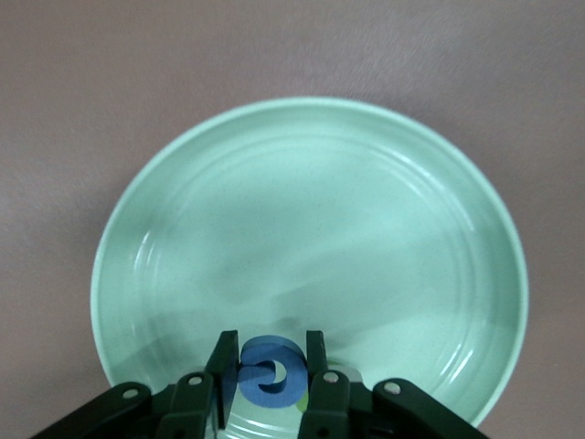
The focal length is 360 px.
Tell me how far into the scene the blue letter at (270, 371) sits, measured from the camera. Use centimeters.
15
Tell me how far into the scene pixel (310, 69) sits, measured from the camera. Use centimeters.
16
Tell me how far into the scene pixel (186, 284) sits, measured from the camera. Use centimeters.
18
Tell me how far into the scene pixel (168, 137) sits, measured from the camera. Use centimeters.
17
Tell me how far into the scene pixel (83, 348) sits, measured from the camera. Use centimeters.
19
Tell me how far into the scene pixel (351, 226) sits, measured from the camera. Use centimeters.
17
